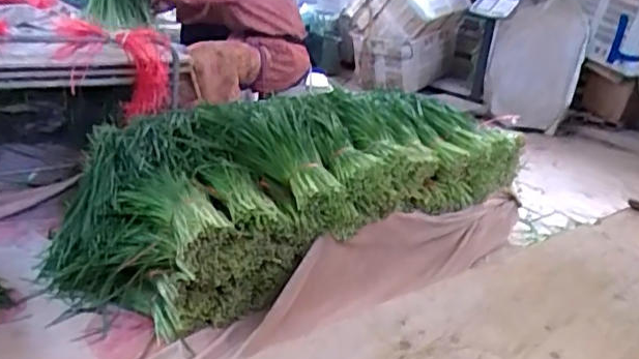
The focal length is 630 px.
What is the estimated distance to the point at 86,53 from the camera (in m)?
1.719

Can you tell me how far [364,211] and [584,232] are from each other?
0.508m

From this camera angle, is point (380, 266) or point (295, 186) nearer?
point (295, 186)

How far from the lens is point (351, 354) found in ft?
2.345

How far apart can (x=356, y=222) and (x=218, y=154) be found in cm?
36.4

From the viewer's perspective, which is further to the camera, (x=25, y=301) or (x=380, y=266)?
(x=380, y=266)

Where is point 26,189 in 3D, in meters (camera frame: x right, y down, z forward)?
(-0.834, 0.029, 1.812)

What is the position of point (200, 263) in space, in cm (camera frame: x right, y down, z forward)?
(-24.0, 16.9, 127.4)

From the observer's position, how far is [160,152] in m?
1.478

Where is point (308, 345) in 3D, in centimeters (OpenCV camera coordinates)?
(-1.3, 18.9, 71.7)

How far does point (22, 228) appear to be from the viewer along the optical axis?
5.480 feet

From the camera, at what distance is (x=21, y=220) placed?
1709 millimetres

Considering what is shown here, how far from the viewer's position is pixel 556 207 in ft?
7.251

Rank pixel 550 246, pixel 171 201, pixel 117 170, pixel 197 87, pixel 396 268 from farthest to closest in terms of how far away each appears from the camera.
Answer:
1. pixel 197 87
2. pixel 396 268
3. pixel 117 170
4. pixel 171 201
5. pixel 550 246

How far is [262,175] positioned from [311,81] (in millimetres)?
965

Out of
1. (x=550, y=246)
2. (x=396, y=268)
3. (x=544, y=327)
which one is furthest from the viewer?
(x=396, y=268)

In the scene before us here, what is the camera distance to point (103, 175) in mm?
1504

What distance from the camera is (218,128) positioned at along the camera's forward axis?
154.7cm

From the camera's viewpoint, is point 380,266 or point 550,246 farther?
point 380,266

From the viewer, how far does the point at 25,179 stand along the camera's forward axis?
1866mm

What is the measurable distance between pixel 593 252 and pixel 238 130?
0.843 meters

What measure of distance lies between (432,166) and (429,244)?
0.774 ft
